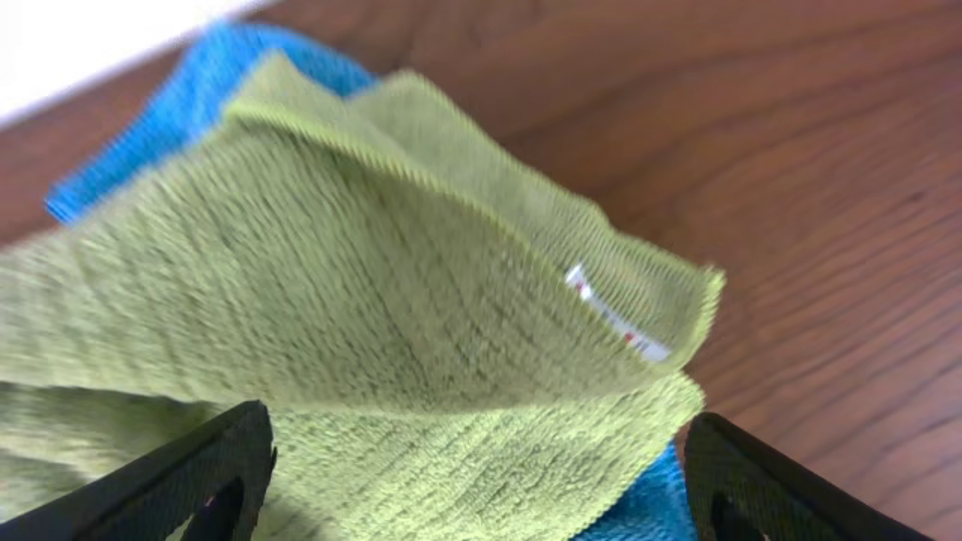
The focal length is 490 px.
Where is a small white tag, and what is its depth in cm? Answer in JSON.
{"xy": [653, 350], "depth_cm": 13.6}
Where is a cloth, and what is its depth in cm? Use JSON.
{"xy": [332, 256], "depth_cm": 13.5}
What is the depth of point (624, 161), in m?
0.184
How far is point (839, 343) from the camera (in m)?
0.169
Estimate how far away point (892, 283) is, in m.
0.171
